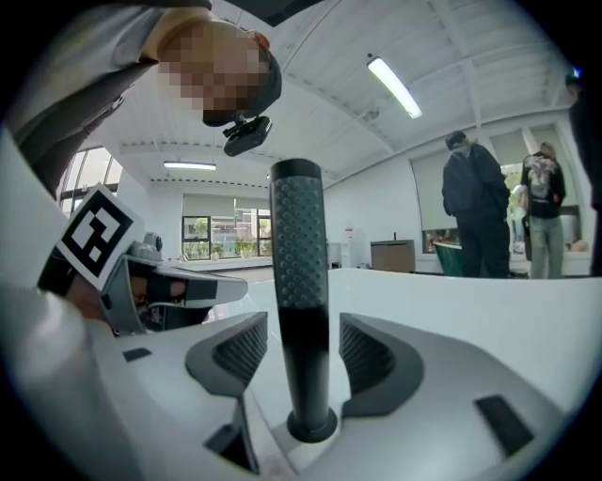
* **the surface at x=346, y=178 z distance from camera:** 3.85 m
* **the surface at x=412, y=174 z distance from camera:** 2.42 m
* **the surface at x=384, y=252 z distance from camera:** 2.53 m
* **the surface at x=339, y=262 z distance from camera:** 4.15 m
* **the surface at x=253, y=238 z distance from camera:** 4.93 m
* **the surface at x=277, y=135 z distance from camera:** 2.35 m
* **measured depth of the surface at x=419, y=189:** 2.37 m
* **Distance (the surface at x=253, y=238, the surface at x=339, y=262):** 3.04 m
